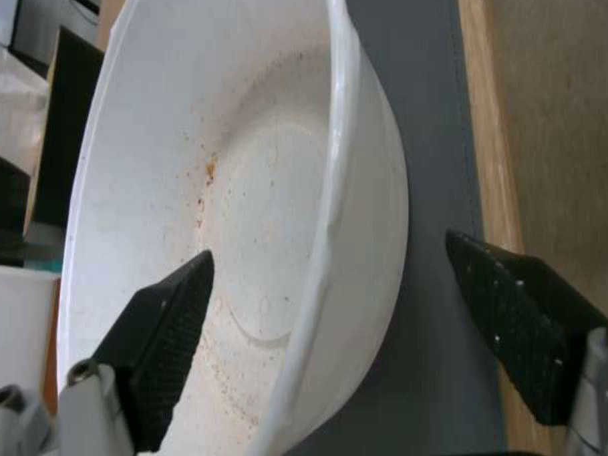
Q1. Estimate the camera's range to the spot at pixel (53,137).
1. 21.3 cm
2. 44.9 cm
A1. 2.

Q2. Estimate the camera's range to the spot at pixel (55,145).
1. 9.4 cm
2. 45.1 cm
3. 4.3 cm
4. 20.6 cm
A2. 2.

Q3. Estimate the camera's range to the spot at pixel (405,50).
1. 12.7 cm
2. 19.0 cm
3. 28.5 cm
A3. 2.

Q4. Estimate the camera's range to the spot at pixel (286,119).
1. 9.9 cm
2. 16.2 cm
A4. 2.

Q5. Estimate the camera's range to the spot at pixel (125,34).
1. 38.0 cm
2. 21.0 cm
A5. 2.

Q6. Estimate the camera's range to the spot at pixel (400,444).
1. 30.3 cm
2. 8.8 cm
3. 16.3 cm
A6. 3.

